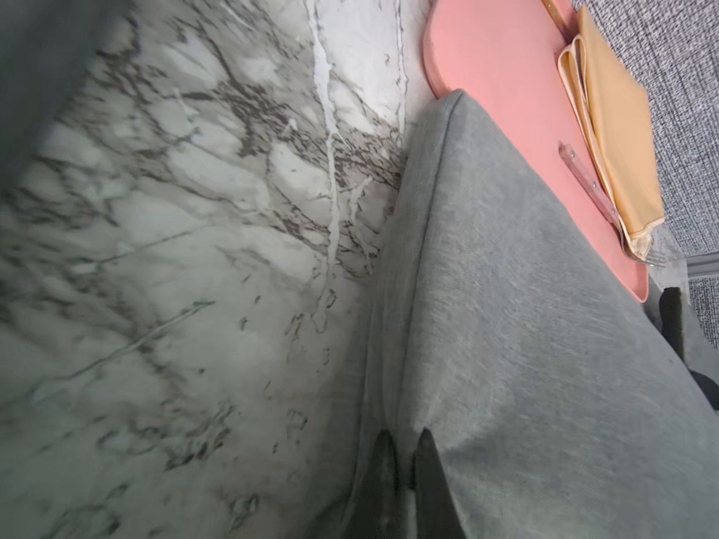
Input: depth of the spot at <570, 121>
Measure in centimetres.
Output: Somewhere near 28.2 centimeters.
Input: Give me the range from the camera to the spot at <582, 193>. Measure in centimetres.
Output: The depth is 27.4 centimeters.
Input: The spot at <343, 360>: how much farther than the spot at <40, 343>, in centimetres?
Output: Roughly 4.1 centimeters farther from the camera.
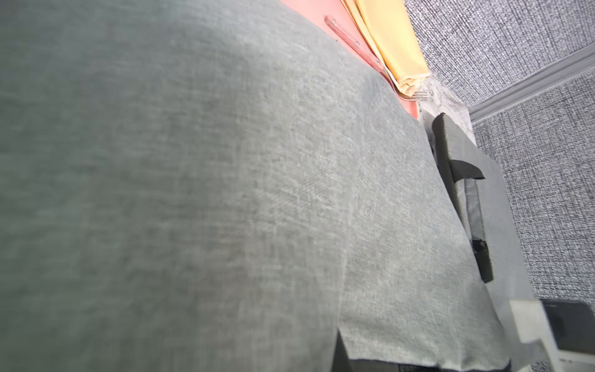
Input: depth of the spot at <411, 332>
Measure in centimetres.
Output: Somewhere near 12.7 centimeters.
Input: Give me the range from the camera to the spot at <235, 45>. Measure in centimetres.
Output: The depth is 9.5 centimeters.
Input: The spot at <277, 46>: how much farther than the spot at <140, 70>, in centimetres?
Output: Roughly 3.7 centimeters farther from the camera.
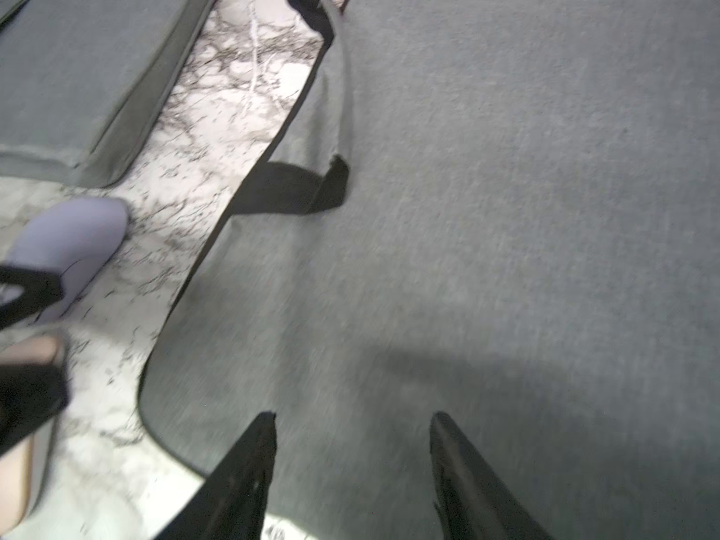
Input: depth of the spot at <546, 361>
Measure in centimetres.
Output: Somewhere near 13.1 centimeters.
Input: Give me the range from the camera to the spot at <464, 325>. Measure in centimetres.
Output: The depth is 14.1 centimeters.
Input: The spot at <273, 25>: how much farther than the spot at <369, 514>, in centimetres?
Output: Roughly 17.6 centimeters farther from the camera.
